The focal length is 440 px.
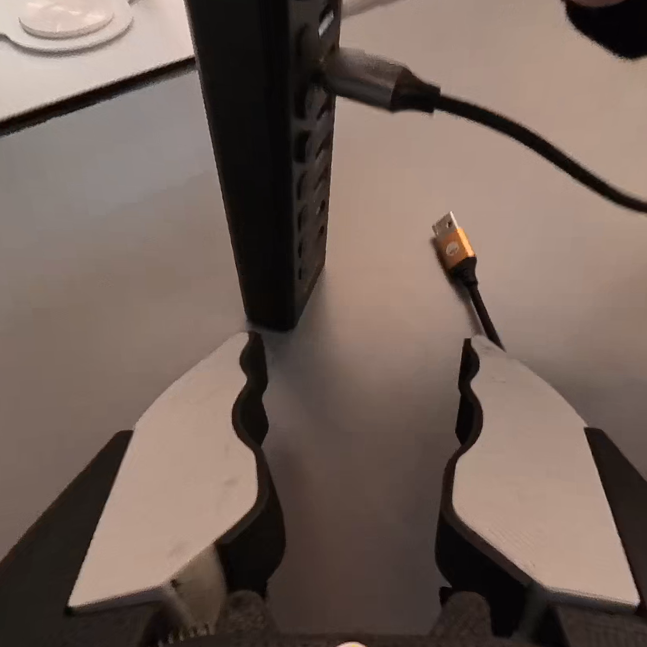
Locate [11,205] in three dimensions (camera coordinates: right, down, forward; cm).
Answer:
(-16.2, -6.0, 25.6)

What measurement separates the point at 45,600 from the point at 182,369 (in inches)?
5.26

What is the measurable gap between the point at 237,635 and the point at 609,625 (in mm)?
48

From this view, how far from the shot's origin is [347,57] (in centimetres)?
12.8

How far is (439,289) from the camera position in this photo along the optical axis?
0.210 metres

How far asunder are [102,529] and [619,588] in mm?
79

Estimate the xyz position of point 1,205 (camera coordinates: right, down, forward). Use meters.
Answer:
(-0.167, -0.059, 0.256)

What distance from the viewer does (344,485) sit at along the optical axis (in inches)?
6.26

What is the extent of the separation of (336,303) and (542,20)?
324mm

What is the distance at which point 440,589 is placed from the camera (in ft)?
0.443

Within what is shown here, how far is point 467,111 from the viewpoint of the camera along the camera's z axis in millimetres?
136

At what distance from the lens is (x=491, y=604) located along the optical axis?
62 mm

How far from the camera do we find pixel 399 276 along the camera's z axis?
0.216 m

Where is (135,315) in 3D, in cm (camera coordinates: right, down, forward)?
(-8.4, -0.2, 21.0)

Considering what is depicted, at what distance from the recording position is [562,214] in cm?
23.6

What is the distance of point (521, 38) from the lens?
34.3cm

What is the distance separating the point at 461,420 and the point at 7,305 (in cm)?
21.3
